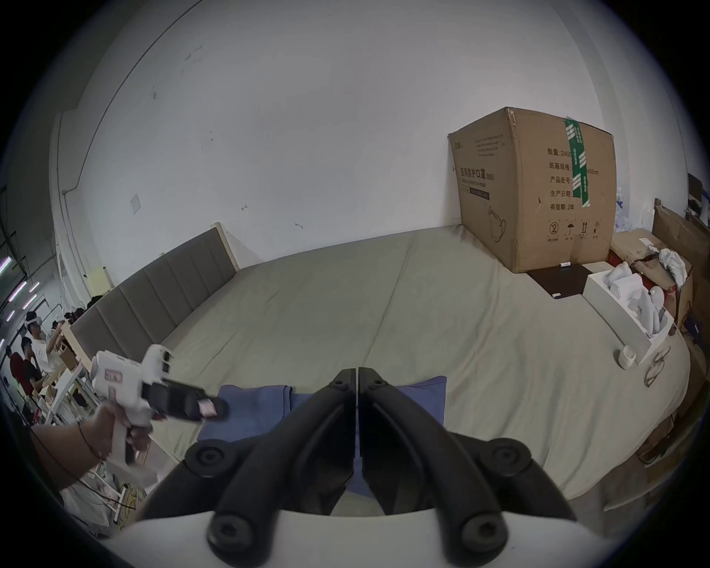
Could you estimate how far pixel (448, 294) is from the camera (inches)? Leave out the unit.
21.1

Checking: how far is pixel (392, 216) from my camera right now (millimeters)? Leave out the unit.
1101

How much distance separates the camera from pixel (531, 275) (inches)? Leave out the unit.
19.6

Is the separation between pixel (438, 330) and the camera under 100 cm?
yes

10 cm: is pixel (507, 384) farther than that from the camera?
yes

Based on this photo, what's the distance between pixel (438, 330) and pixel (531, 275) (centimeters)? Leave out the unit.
38.8

